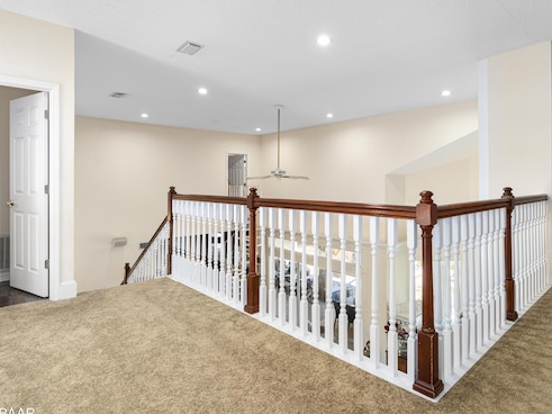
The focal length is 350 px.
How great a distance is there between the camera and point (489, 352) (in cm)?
213

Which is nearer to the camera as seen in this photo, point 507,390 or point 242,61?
point 507,390

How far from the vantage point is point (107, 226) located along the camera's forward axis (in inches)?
335

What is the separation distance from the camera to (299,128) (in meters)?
9.44

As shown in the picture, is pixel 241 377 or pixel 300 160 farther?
pixel 300 160

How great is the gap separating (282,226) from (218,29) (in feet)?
7.05

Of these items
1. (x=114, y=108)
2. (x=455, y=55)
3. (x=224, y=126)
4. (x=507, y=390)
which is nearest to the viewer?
(x=507, y=390)

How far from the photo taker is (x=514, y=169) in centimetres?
373

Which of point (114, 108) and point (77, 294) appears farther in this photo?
point (114, 108)

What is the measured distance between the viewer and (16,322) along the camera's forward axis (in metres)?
2.96

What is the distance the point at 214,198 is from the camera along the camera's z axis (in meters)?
3.53

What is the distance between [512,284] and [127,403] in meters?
2.73

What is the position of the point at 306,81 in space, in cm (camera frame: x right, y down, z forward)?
(47, -188, 508)

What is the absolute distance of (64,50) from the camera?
345cm

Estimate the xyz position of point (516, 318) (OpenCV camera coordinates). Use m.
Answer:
(1.89, 0.88, 2.59)

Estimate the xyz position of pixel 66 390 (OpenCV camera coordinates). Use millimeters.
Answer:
(-1097, 970, 1961)

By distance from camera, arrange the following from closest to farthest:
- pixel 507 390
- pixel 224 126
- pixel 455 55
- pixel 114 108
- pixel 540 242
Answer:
pixel 507 390, pixel 540 242, pixel 455 55, pixel 114 108, pixel 224 126

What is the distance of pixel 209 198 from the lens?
3.60 metres

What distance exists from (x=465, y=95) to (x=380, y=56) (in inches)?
98.3

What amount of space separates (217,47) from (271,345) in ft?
10.4

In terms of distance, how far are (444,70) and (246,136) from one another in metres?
6.83

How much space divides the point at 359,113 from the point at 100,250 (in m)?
6.69

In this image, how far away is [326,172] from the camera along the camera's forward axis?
881 cm
